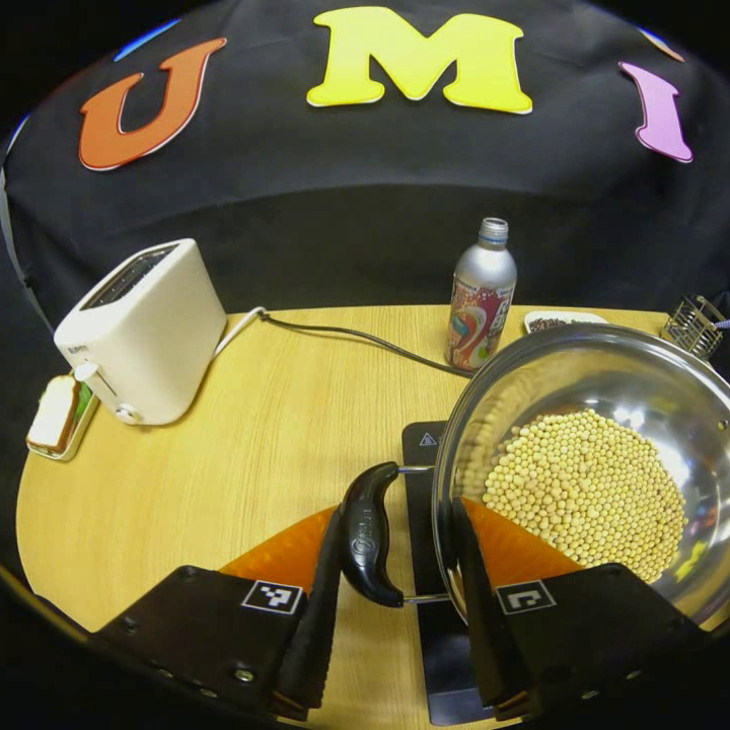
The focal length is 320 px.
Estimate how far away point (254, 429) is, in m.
0.304
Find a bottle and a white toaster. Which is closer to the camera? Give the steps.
Bottle: at (486, 267), depth ≈ 27.7 cm
White toaster: at (139, 333), depth ≈ 22.6 cm
Depths: 22.6 < 27.7
Closer: white toaster
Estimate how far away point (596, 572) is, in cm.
6.8
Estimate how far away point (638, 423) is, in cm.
22.5
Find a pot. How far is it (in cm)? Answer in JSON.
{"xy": [602, 368], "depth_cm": 22.0}
